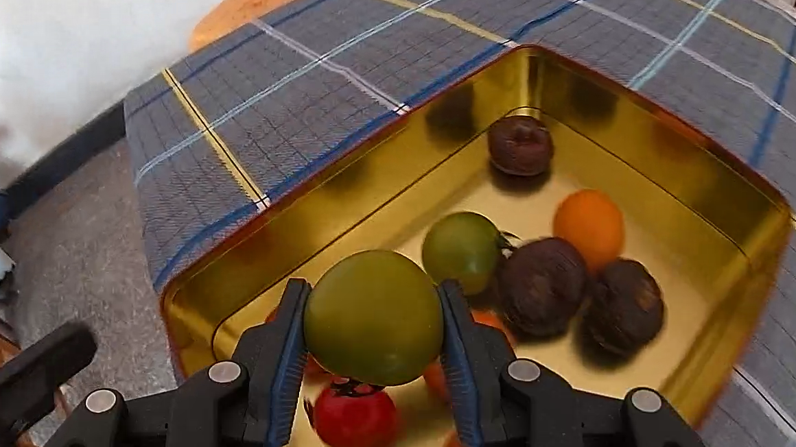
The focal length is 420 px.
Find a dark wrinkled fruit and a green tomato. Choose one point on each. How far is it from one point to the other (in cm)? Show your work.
Dark wrinkled fruit: at (543, 279), depth ≈ 14.9 cm
Green tomato: at (372, 310), depth ≈ 9.7 cm
Gap in the image plane ≈ 6.6 cm
Depth gap = 14.9 − 9.7 = 5.2 cm
Total distance = √(gap in the image plane² + depth gap²) = √(6.6² + 5.2²) = 8.4 cm
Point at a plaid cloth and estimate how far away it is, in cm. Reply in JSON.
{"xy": [711, 46], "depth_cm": 26.0}
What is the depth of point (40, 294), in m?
1.050
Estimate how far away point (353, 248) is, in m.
0.211
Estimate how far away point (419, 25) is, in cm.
34.5
